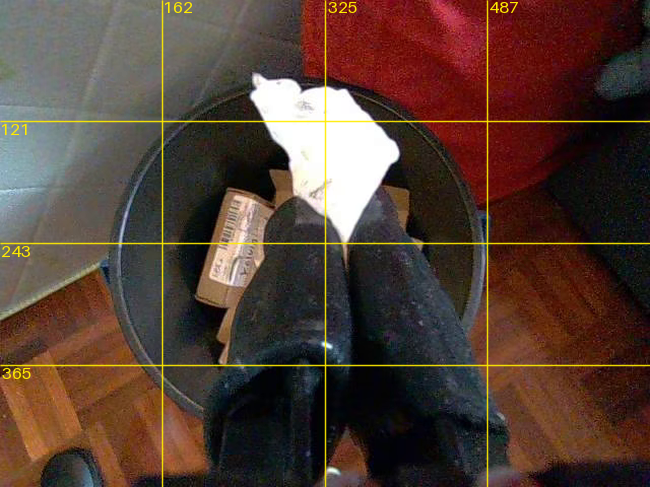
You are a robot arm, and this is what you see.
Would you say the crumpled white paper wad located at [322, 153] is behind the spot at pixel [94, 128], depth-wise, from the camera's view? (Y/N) N
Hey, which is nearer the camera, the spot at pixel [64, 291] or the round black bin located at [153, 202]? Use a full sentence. Between the spot at pixel [64, 291] and the round black bin located at [153, 202], the one that comes first in depth is the round black bin located at [153, 202].
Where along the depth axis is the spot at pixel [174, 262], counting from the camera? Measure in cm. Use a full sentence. The photo places the spot at pixel [174, 262] at a depth of 40.6 cm.
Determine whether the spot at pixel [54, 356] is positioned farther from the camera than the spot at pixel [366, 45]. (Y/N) Y
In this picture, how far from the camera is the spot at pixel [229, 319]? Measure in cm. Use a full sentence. The depth at the spot at pixel [229, 319] is 43.2 cm.
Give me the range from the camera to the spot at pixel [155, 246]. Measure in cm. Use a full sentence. Measured from the camera, the spot at pixel [155, 246] is 37.1 cm away.
